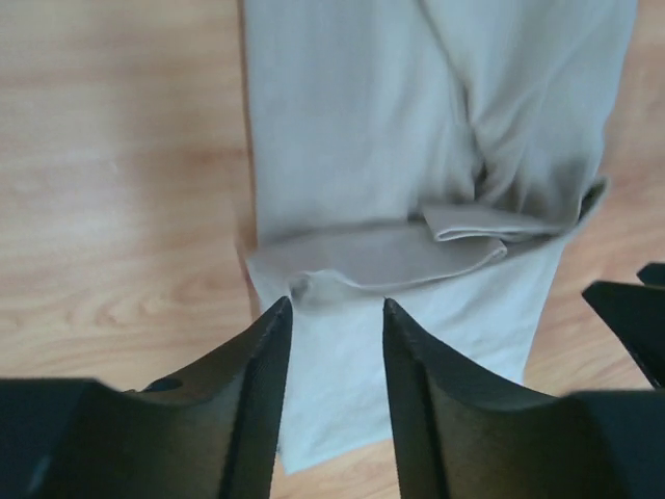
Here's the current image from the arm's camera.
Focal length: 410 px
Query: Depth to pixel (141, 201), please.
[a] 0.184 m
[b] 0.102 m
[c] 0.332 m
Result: [a] 0.184 m
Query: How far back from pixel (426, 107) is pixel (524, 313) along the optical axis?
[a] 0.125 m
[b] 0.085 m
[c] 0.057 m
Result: [b] 0.085 m
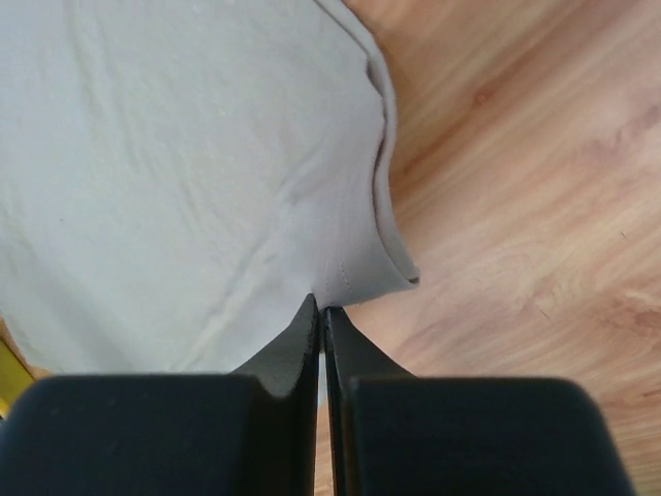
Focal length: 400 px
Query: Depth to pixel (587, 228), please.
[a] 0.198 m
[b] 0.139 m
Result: [a] 0.198 m
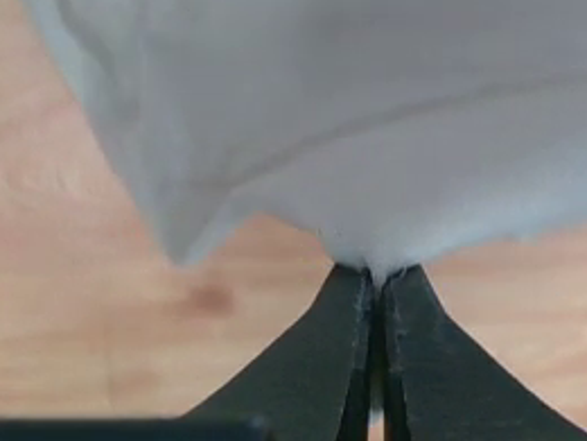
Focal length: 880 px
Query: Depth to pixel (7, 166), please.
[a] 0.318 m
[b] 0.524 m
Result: [a] 0.318 m
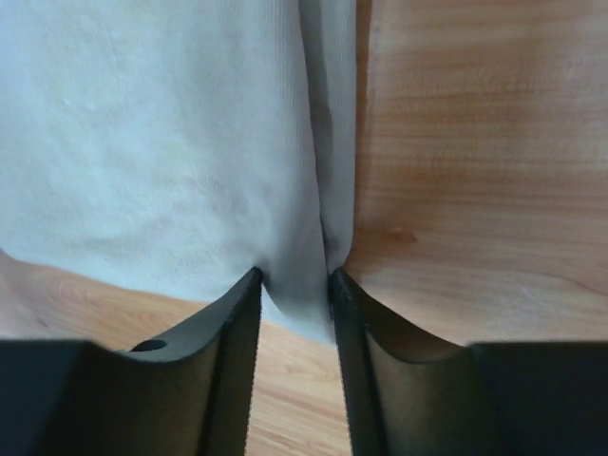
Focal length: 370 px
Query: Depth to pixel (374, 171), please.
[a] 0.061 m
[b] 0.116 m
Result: [b] 0.116 m
